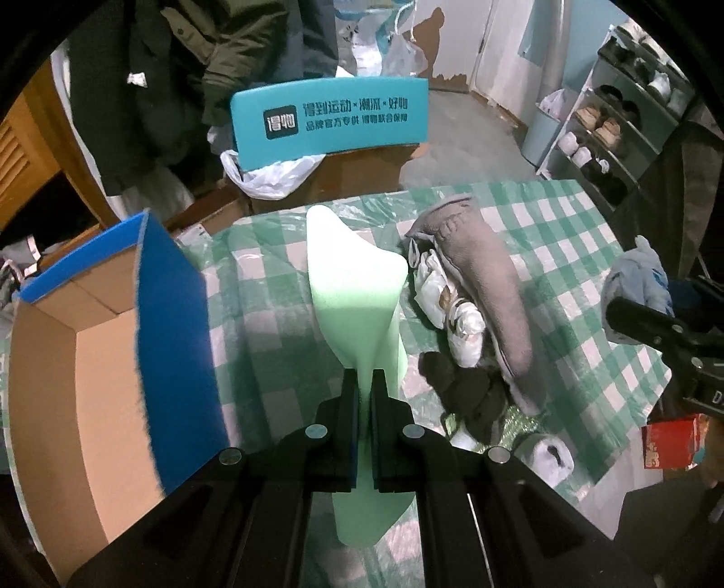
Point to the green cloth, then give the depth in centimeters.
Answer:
(358, 294), 14.3 centimeters

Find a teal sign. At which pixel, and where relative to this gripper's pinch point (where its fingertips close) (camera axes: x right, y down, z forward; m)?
[329, 119], offset (-0.050, -0.336, 0.245)

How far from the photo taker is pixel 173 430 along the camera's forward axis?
0.376 ft

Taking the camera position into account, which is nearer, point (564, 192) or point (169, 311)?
point (169, 311)

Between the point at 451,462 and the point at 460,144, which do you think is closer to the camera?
the point at 451,462

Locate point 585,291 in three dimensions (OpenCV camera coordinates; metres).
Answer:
(0.316, -0.020, 0.294)

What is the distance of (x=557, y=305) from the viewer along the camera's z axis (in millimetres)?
285

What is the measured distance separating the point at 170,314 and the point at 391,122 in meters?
0.461

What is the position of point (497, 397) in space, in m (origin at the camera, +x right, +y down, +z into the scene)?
(0.105, 0.072, 0.188)

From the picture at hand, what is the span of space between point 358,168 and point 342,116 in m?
0.127

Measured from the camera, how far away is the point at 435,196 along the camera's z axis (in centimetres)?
30.4

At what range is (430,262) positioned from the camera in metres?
0.243

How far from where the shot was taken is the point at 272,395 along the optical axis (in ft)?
0.667

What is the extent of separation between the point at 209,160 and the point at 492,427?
2.857 feet

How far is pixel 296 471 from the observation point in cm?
6.1

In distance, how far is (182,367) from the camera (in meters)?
0.153

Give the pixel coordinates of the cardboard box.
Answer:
[82, 362]

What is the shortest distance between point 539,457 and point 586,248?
333 millimetres

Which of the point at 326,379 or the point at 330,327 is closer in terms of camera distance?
the point at 330,327

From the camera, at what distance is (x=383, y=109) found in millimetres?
393
